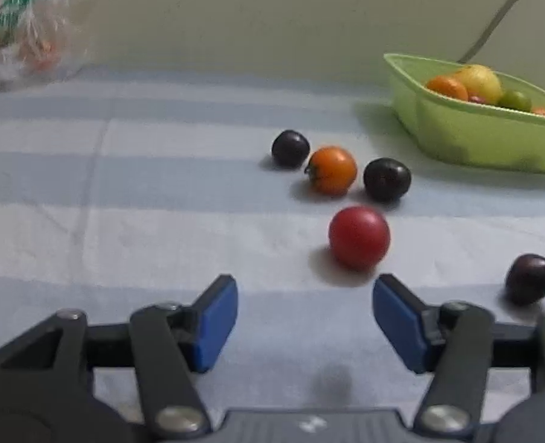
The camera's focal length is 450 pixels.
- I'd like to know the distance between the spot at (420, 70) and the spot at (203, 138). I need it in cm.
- The distance is about 24.9 centimetres.
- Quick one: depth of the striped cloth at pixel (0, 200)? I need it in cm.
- I'd estimate 22.5 centimetres.
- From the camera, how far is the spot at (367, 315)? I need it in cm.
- Around 18.8 centimetres.
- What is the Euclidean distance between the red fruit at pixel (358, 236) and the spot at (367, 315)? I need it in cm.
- Around 3.7 centimetres, point to point.
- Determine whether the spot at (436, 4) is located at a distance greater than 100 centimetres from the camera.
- no
